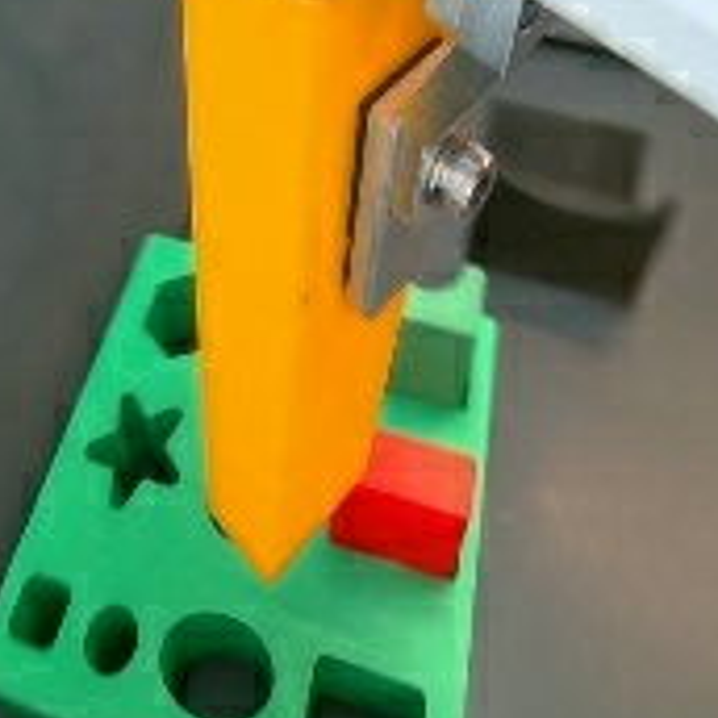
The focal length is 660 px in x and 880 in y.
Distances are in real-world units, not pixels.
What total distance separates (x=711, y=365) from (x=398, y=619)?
0.905ft

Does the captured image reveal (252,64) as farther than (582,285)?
No

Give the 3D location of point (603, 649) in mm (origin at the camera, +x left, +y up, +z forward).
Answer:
(-131, -118, 374)

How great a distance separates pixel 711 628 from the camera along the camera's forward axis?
383 millimetres

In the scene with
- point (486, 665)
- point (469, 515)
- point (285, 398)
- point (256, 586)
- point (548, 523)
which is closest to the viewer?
point (285, 398)

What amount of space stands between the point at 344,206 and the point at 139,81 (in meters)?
0.40

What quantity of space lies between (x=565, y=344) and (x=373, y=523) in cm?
21.4

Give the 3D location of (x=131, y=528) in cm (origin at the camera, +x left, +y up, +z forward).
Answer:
(11.9, -6.7, 33.1)

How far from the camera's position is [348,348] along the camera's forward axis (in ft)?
0.55

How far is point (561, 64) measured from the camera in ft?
2.01

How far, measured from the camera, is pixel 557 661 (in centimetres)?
36.8

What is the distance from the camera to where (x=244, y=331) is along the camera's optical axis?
153 mm

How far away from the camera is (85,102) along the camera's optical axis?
436mm

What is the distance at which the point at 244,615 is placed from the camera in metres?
0.32

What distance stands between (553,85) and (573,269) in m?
0.18

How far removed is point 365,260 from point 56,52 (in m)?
0.38

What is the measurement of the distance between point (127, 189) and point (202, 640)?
9.85 inches

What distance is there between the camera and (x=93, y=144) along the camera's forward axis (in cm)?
43.6

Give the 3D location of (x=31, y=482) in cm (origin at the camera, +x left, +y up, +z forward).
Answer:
(19.5, -5.5, 36.9)

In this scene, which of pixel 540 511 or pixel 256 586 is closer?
pixel 256 586

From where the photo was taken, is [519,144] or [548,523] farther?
[519,144]

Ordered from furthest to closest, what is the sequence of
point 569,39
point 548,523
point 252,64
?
point 569,39, point 548,523, point 252,64

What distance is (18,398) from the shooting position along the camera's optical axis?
0.37m
